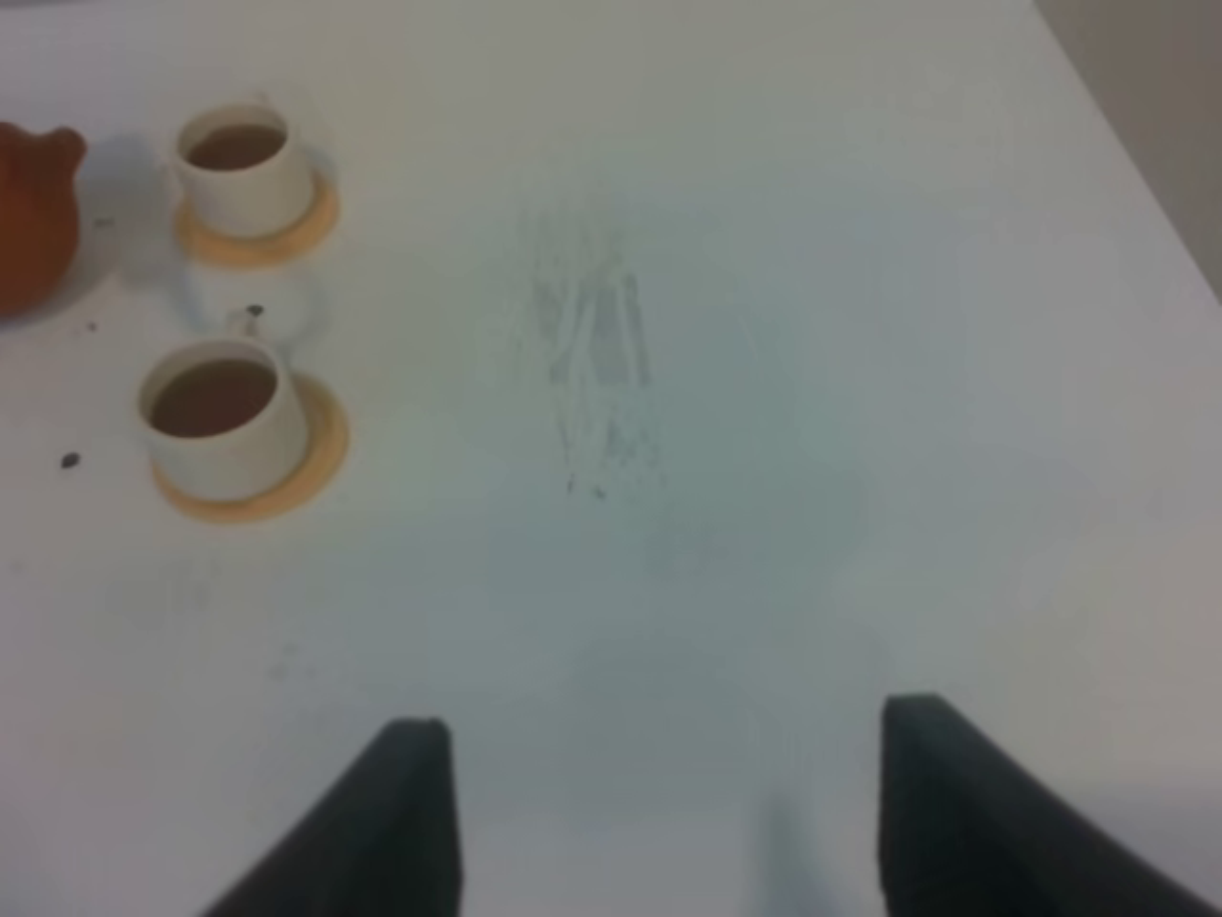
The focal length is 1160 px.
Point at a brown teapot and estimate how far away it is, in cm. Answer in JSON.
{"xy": [41, 234], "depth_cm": 47.2}
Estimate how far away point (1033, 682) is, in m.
0.39
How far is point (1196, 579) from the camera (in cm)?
41.4
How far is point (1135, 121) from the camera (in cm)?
57.2
